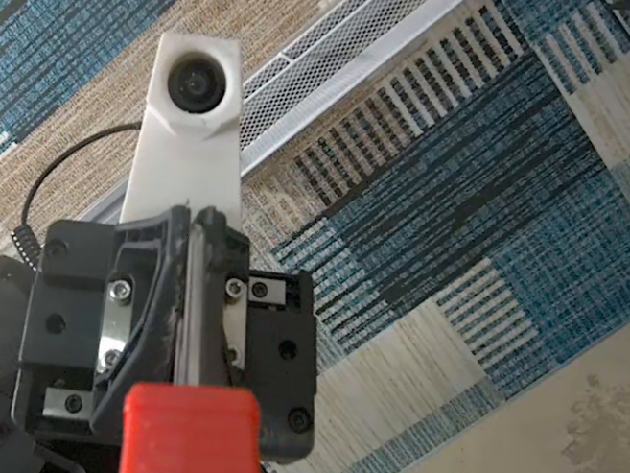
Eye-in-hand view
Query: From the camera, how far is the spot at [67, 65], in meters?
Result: 0.623 m
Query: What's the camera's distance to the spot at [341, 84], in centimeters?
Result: 57.3 cm
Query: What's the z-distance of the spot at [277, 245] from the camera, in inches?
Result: 27.9 in
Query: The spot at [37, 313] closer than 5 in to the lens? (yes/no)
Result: no
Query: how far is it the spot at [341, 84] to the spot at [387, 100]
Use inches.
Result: 4.9 in
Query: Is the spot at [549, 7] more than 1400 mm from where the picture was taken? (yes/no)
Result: no
